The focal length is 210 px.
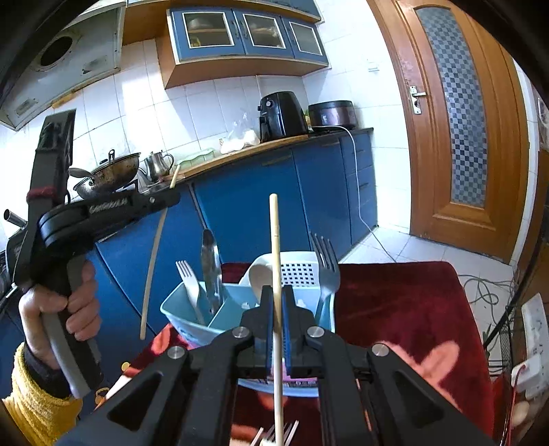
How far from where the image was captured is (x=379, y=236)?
1.457m

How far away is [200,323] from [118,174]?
0.679 meters

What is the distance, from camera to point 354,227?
1346 millimetres

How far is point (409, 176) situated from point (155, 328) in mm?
1658

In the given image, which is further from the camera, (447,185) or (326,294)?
(447,185)

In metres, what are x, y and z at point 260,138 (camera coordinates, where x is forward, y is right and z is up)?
(1.089, -0.081, 0.558)

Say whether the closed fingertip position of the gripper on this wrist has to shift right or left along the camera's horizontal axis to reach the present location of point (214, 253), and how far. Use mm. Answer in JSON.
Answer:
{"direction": "left", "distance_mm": 68}

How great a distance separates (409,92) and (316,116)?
0.647m

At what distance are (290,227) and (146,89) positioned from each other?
111.9cm

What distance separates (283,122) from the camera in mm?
1003

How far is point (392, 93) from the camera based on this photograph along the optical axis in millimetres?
950

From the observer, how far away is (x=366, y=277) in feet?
1.227

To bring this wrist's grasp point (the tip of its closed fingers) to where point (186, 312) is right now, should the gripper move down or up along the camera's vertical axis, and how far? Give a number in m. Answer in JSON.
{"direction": "down", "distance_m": 0.062}

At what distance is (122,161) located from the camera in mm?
585

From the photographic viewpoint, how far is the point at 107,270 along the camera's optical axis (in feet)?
1.704

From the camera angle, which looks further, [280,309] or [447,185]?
[447,185]

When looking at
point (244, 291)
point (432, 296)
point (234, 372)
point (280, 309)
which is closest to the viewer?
point (234, 372)

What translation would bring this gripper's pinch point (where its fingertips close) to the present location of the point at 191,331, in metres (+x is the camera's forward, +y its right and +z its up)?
(0.067, -0.090, -0.063)

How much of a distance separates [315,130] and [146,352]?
1.433m

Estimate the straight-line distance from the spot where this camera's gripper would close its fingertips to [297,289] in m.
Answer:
0.078

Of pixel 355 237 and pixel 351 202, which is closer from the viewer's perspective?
pixel 351 202

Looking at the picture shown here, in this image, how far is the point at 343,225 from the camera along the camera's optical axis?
1.253m

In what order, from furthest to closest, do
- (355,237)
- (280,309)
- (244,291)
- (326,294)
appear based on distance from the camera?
(355,237), (244,291), (326,294), (280,309)

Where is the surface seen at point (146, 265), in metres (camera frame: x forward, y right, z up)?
(0.608, -0.434, -0.093)

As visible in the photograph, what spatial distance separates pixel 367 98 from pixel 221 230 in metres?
1.296

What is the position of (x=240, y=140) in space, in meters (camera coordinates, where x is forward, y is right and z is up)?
(0.981, -0.179, 0.497)

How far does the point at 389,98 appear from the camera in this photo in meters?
0.991
